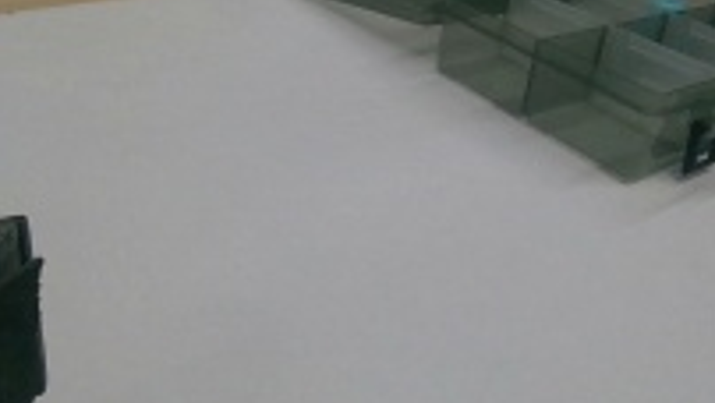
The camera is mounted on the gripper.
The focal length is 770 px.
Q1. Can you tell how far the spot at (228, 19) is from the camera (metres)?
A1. 0.43

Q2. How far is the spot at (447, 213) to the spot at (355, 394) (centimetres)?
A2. 10

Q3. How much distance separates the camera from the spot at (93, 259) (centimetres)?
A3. 25

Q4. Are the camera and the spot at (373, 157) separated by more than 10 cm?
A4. yes

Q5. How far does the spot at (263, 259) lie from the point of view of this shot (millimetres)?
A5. 259

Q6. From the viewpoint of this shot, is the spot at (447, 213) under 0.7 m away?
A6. yes

